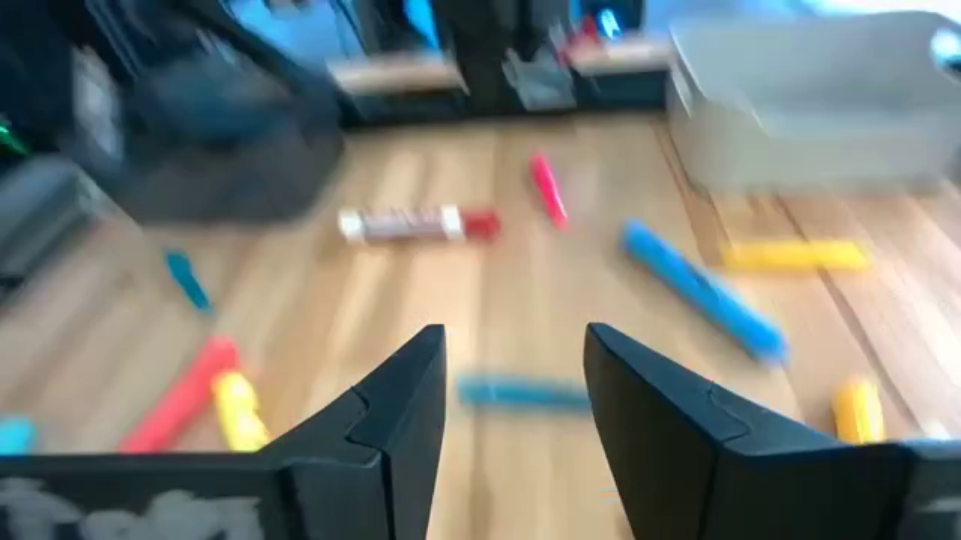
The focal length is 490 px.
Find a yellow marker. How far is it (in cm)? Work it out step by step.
Position in the image: (234, 396)
Edges: (218, 418), (256, 406)
Size in pixels = √((256 - 218)² + (418 - 406)²) = 40 px
Real size ≈ 2.2 cm
Depth = focal length · real size / size in pixels = 490 · 2.2 / 40 = 26.9 cm
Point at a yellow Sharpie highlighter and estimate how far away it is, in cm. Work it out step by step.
Position in the image: (859, 419)
Edges: (836, 416), (880, 409)
Size in pixels = √((880 - 836)² + (416 - 409)²) = 45 px
Real size ≈ 2.0 cm
Depth = focal length · real size / size in pixels = 490 · 2.0 / 45 = 21.8 cm
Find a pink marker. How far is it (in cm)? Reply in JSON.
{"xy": [542, 171], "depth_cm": 40.3}
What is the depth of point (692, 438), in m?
0.065
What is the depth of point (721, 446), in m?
0.060
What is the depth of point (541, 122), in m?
0.477
